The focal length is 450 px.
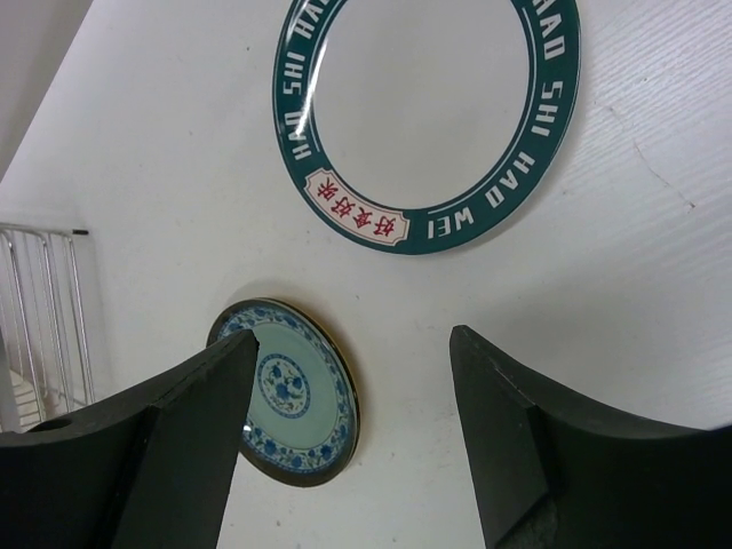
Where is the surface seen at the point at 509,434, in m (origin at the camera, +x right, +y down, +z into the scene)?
(0.028, 0.030, 0.088)

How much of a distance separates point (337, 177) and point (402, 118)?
0.177 ft

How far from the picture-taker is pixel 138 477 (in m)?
0.07

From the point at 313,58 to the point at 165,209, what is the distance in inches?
7.93

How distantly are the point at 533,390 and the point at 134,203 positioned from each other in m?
0.42

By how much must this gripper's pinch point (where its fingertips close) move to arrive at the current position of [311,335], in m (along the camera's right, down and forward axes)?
(-0.035, 0.022, 0.170)

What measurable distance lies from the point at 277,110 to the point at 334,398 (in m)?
0.20

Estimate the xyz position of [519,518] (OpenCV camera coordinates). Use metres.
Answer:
(0.028, 0.044, 0.082)

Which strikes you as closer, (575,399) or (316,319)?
(575,399)

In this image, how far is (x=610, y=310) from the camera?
230 mm

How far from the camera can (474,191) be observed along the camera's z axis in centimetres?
24.2

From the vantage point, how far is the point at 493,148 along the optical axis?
0.769 ft

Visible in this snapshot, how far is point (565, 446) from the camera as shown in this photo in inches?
2.46

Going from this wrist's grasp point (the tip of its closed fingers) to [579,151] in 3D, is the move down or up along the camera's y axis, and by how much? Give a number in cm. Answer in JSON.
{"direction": "up", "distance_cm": 8.2}

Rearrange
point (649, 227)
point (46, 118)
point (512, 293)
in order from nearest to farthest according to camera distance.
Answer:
point (649, 227)
point (512, 293)
point (46, 118)

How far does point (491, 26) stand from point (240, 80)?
18.2cm

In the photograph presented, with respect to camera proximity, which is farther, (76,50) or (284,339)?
(76,50)

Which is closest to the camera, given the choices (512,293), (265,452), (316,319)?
(512,293)

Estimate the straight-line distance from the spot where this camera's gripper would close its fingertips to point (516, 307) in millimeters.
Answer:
138

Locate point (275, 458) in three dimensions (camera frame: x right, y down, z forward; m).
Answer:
(-0.076, 0.146, 0.365)

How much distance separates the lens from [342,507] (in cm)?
35.7

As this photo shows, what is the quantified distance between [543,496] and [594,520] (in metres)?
0.01

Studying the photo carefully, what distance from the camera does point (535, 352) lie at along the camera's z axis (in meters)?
0.25

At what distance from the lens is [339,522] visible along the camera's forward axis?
0.36m

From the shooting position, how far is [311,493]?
372 millimetres

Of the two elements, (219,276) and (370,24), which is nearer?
(370,24)

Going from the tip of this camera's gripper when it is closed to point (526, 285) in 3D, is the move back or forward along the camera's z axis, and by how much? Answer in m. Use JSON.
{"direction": "forward", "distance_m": 0.100}
